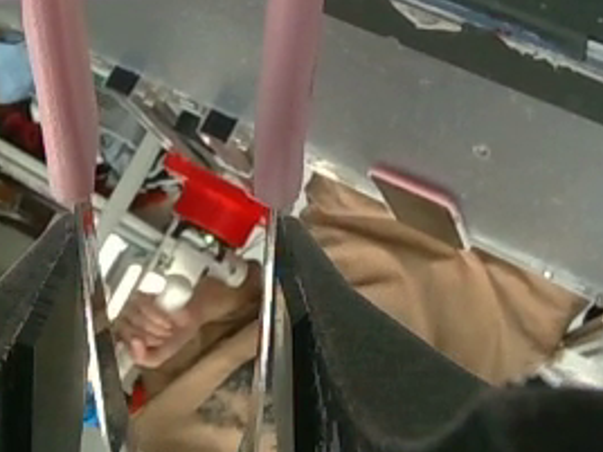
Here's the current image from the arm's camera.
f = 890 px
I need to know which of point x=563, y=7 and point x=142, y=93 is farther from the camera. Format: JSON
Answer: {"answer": "point x=142, y=93"}
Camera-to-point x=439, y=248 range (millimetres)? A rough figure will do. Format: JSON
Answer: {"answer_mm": 1235}
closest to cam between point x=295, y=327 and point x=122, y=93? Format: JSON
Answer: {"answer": "point x=295, y=327"}
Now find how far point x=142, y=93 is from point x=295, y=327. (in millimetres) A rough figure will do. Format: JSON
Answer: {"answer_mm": 842}
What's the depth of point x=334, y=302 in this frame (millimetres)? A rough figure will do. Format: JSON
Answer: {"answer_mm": 100}
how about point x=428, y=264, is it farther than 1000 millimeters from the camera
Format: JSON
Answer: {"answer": true}
